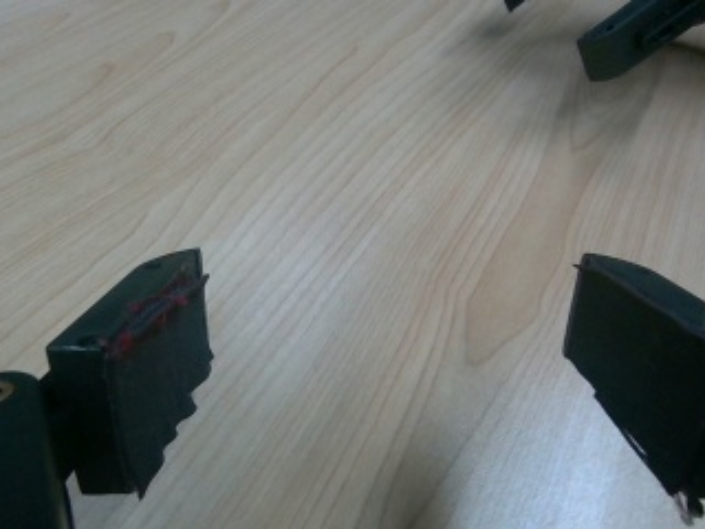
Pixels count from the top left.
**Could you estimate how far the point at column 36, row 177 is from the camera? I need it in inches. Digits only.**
7.5

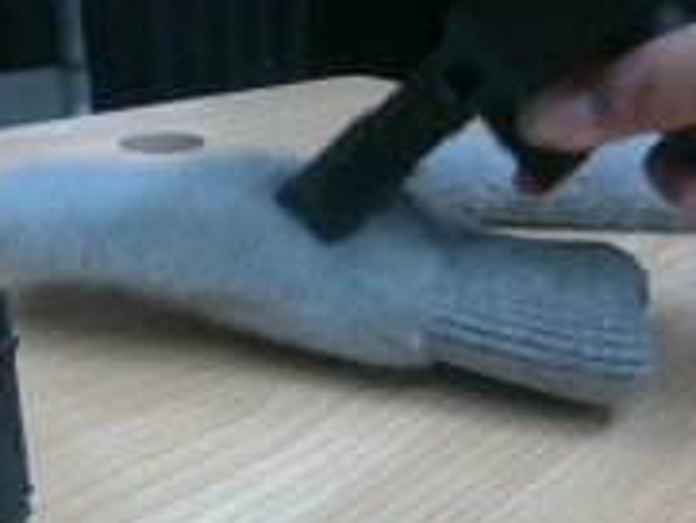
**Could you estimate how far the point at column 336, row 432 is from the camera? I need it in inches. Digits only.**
9.2

